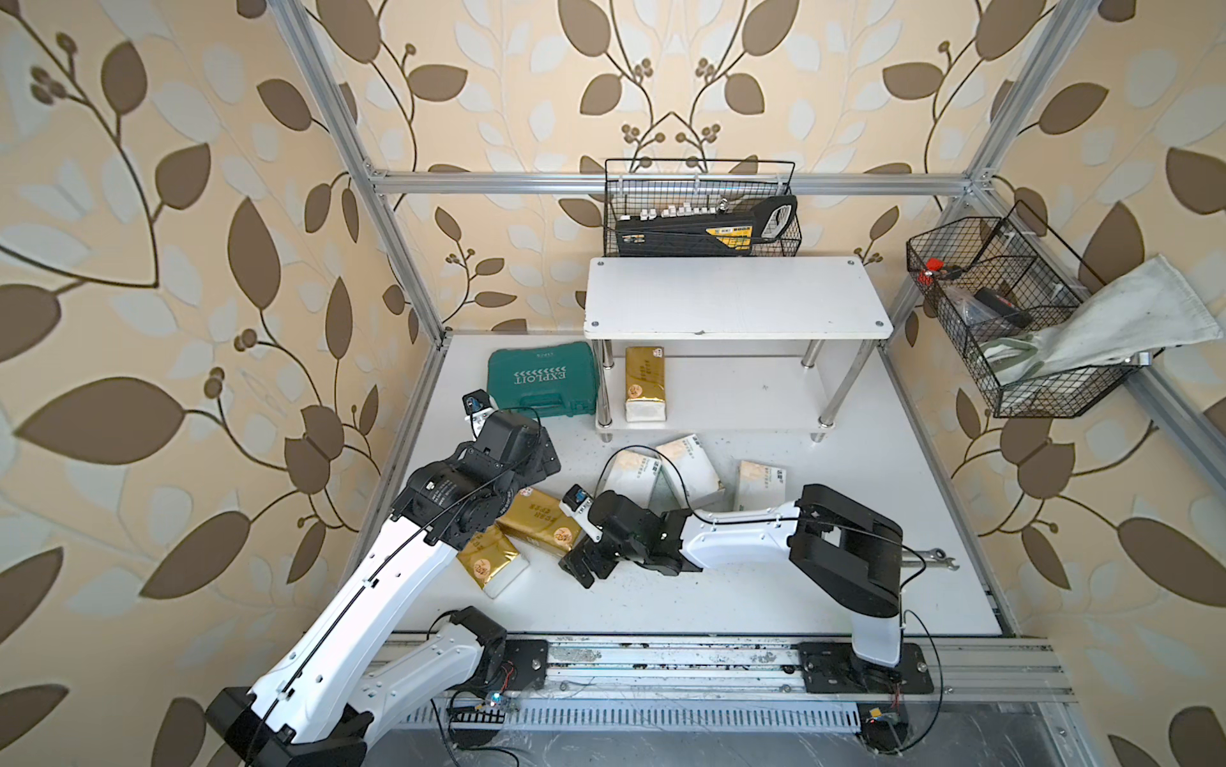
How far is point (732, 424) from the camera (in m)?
0.982
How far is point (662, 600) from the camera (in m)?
0.824
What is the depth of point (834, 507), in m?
0.518
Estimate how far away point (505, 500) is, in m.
0.540
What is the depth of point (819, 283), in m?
0.828
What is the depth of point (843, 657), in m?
0.760
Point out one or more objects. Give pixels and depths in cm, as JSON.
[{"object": "aluminium base rail", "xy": [603, 663], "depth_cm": 76.8}, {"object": "white two-tier shelf", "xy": [747, 345], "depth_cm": 123.3}]
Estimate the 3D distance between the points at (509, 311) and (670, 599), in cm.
77.7
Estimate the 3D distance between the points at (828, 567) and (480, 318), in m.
1.029
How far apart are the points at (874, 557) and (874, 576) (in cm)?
2.1
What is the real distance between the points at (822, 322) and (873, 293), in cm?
13.0
